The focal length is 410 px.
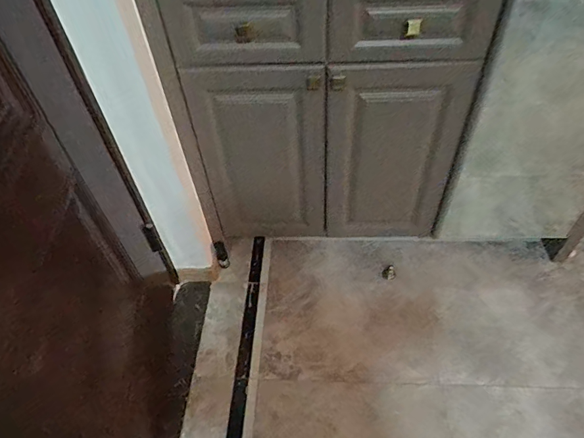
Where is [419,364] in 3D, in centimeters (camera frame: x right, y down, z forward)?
(44.3, 50.3, 140.9)

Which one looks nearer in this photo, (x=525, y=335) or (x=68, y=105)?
(x=68, y=105)

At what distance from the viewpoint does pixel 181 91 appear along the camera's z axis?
3.673 ft

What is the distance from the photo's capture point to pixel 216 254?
5.331ft

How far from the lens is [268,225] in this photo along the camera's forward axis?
1547mm

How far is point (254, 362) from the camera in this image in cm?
140.6

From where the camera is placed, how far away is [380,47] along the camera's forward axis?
3.631 ft

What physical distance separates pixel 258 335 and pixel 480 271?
0.892m

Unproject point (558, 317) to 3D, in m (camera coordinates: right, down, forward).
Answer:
(0.998, 0.371, 1.524)

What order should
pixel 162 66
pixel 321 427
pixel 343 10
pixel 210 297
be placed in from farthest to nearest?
pixel 210 297 → pixel 321 427 → pixel 162 66 → pixel 343 10

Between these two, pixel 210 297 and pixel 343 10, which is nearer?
pixel 343 10

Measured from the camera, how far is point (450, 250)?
1.692 m

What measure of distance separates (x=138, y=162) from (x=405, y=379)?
110.0 centimetres

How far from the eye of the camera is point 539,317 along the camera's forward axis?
60.18 inches

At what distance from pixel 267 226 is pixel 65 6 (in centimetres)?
92.3

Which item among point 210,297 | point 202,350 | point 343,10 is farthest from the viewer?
point 210,297

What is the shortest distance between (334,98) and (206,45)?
35.9 cm

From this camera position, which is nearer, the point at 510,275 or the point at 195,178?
the point at 195,178

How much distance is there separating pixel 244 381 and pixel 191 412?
0.190m

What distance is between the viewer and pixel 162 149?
4.017 feet

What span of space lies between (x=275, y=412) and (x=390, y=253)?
73.1 centimetres

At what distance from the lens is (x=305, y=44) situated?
101.2 centimetres

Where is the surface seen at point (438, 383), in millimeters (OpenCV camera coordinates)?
(484, 543, 1339)
